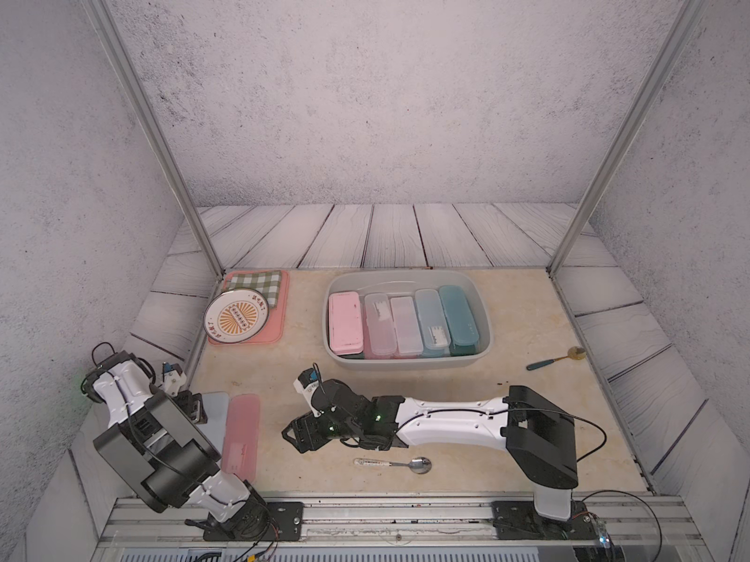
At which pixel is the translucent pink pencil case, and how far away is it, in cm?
(409, 342), 99.3 cm
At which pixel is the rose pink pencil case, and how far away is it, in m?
(241, 444), 0.836 m
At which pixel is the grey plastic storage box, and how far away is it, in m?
(396, 284), 1.140 m
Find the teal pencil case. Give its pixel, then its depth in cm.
(462, 335), 101.1 cm
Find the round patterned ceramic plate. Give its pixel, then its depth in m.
(234, 315), 1.088 m
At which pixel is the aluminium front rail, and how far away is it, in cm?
(620, 523), 75.3 cm
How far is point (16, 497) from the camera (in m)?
0.551
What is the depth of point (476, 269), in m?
1.259
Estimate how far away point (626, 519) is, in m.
0.760
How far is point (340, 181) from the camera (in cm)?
102.5
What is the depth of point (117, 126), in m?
0.782
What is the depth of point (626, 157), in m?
0.923
